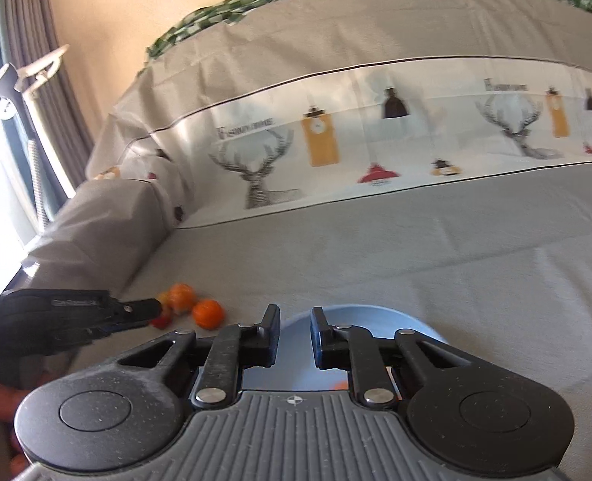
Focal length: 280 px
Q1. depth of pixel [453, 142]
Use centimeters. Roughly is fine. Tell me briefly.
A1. About 51 cm from the camera.

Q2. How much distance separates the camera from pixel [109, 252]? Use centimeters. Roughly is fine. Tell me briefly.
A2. Looks like 39 cm.

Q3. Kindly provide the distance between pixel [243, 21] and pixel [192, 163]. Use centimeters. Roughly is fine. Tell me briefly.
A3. Roughly 36 cm in a straight line.

